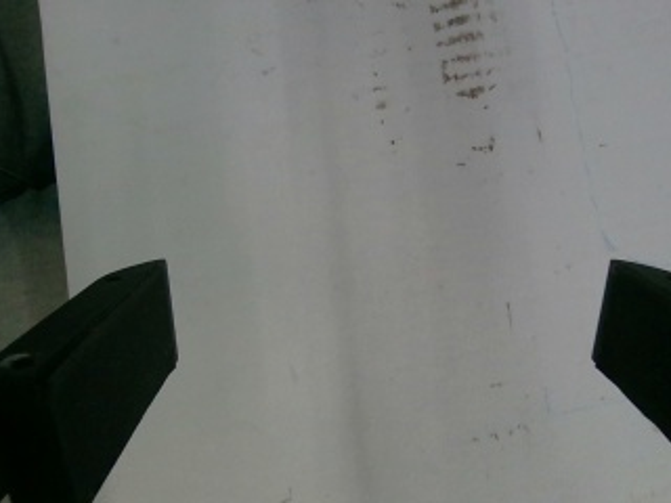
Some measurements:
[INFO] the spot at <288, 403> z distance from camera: 24.7 centimeters
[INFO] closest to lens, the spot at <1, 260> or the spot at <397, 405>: The spot at <397, 405>
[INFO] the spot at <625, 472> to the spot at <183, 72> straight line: 33.7 centimeters
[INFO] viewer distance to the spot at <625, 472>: 25.2 centimeters
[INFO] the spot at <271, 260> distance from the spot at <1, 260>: 24.0 centimeters
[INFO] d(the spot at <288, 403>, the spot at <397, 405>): 5.9 centimeters
